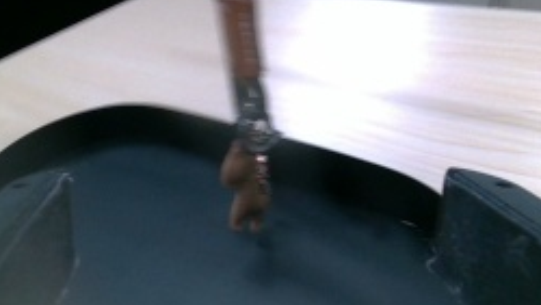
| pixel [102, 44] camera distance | 52 cm |
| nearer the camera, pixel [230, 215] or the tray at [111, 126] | Pixel [230, 215] |
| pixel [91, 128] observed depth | 33 cm |
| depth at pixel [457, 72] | 38 cm |
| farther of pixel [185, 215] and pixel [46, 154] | Pixel [46, 154] |
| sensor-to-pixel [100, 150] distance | 33 cm |
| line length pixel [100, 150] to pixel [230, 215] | 13 cm |
